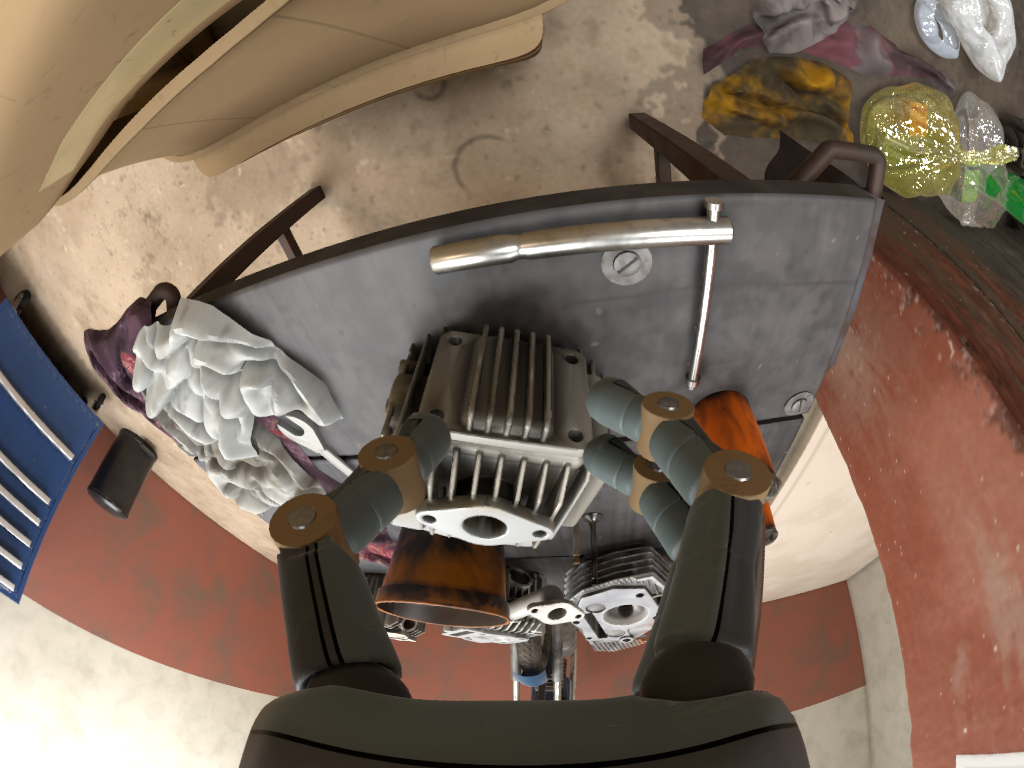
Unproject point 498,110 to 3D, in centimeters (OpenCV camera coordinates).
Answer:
(-1.9, -39.0, 47.9)

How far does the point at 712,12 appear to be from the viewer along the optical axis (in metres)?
0.330

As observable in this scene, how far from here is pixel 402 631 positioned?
0.494m

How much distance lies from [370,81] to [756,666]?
354.6cm

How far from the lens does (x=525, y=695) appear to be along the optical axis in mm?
2360

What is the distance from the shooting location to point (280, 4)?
10.4 cm

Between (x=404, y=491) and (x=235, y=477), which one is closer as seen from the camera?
(x=404, y=491)

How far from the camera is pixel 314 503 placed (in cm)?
7.9

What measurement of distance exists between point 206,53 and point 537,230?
0.678 feet

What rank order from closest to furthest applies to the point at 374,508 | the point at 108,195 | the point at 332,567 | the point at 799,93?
the point at 332,567 → the point at 374,508 → the point at 799,93 → the point at 108,195

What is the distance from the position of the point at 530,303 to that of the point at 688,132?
504mm

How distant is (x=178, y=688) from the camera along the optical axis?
123.2cm

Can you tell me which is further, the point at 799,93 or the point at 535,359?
the point at 799,93

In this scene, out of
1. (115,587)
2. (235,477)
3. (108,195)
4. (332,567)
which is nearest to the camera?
(332,567)

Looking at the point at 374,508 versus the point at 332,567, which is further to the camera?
the point at 374,508

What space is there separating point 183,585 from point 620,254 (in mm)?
2697

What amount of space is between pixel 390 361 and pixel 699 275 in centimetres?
17.2

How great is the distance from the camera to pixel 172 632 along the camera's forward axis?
1366 mm

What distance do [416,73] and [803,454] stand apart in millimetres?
1258

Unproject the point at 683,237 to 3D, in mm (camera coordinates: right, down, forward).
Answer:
(70, -60, 145)

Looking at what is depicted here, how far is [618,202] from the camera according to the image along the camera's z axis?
15.1 centimetres

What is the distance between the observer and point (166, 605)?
4.583 feet

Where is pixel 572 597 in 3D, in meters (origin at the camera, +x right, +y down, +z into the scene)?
(0.063, 0.221, 0.372)
